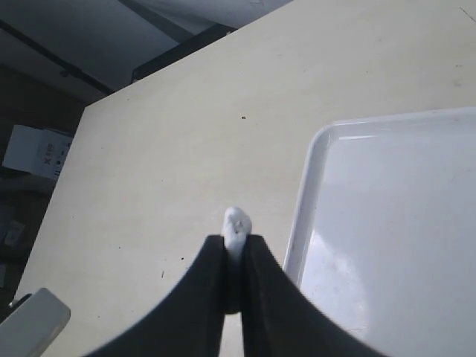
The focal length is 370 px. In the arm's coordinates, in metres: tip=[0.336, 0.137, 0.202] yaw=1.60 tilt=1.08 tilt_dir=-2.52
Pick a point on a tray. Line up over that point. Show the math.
Tray: at (381, 254)
Spot straight below the gripper: (453, 310)
Error right in the picture ≈ -0.046 m
Error up in the picture ≈ 0.046 m
Picture right, in the arm's axes = (cos(yaw), sin(yaw)) = (cos(1.60), sin(1.60)) = (-0.029, 1.000)
Picture up, in the arm's axes = (-sin(yaw), cos(yaw)) = (-1.000, -0.029)
Move = error right × picture right + error up × picture up = -0.046 × (-0.029, 1.000) + 0.046 × (-1.000, -0.029) = (-0.045, -0.047) m
New position = tip + move = (0.336, 0.137) + (-0.045, -0.047) = (0.291, 0.090) m
Length of the move = √((-0.045)² + (-0.047)²) = 0.065 m
Lined up before moving (within 0.02 m)? 0.065 ≥ 0.02, so no
